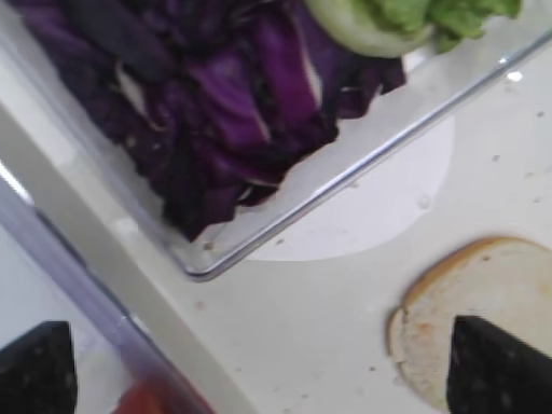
Pointing the fingers straight at the cabbage at (204, 102) calls for a shift of 2 centimeters left and 5 centimeters up.
Along the tool axis, the cabbage at (204, 102) sits beyond the tool tip by 8 centimeters.
